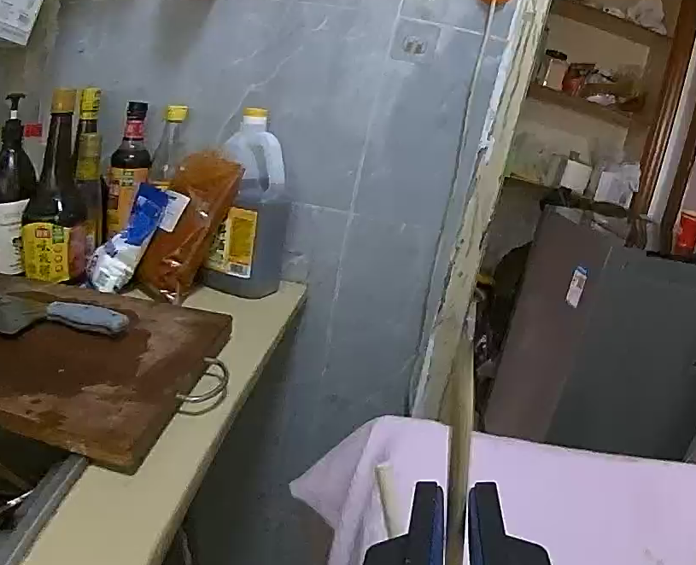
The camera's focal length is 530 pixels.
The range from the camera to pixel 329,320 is 82.0 cm.
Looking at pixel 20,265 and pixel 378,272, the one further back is pixel 378,272.
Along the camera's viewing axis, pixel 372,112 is 72.0 cm out.
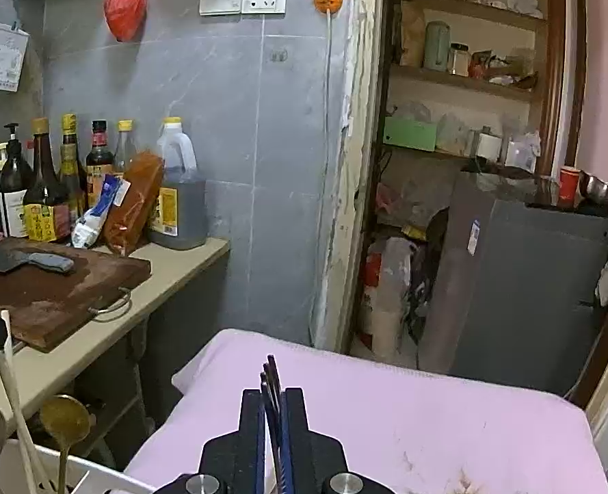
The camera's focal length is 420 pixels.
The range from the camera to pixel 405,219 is 193.4 cm.
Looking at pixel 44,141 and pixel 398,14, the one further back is pixel 398,14.
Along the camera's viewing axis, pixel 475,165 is 176.9 cm out.
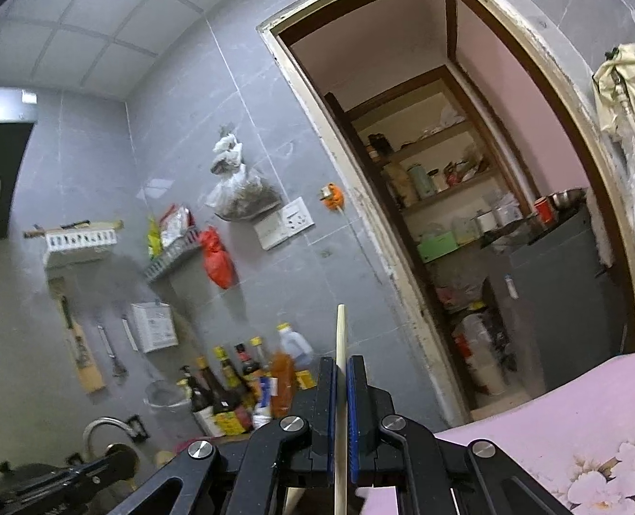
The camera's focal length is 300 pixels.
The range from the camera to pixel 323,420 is 8.0 cm.
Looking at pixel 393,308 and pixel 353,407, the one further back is pixel 393,308.
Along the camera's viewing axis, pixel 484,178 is 177.3 cm out.
